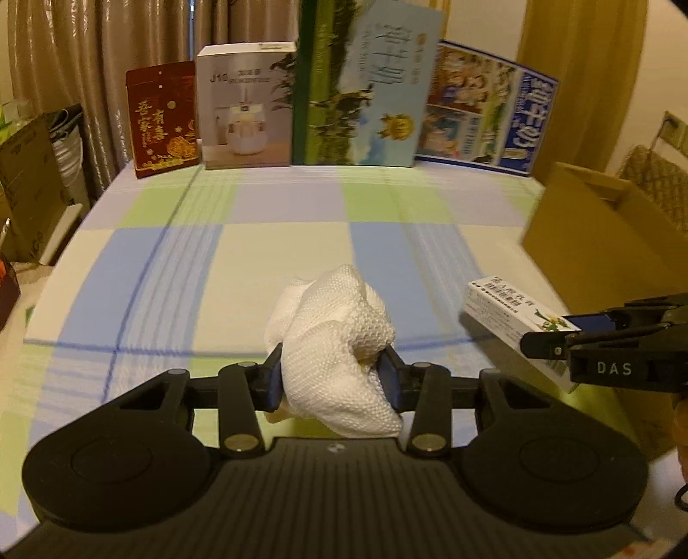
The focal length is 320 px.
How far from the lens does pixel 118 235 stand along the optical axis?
12.72 inches

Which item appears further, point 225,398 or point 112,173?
point 112,173

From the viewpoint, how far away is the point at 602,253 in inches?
9.68

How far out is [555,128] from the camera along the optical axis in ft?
1.977

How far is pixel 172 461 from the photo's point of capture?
0.049 m

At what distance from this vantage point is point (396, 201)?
427 millimetres

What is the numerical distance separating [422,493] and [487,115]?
59.8 cm

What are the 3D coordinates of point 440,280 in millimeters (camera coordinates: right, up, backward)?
(109, -7, -323)

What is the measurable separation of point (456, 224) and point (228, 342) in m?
0.316

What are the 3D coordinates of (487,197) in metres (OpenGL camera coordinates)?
(0.246, 0.123, -0.473)

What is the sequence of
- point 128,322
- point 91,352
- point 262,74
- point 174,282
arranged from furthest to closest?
point 262,74 → point 174,282 → point 128,322 → point 91,352

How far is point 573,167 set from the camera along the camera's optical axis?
30.2cm

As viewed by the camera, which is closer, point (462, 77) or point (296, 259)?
point (296, 259)

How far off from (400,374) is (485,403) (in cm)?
3.4

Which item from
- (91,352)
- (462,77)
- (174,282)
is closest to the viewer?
(91,352)

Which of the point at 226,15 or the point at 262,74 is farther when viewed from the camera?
the point at 226,15

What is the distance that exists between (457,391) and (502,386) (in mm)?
15

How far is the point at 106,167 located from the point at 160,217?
47.48 inches

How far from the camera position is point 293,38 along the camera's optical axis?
1003mm

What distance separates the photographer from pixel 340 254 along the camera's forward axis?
33.5 centimetres

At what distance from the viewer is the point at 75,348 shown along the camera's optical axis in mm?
212

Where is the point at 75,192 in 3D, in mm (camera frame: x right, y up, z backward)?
(-1091, 338, -991)

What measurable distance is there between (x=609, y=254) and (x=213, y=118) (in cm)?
51.2
